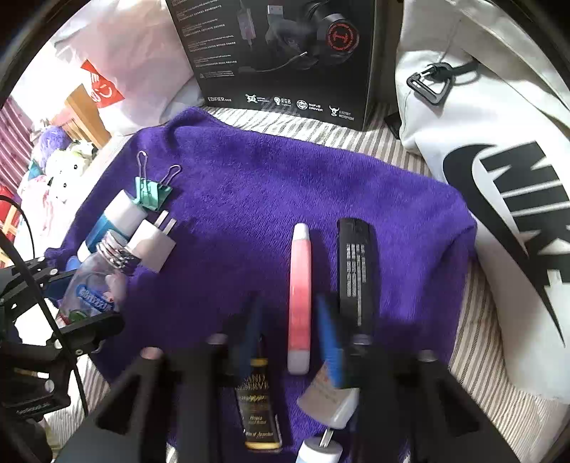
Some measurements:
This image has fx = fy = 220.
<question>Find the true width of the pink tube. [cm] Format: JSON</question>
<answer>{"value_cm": 1.3}</answer>
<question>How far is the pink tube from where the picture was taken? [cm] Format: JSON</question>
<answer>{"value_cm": 11.6}</answer>
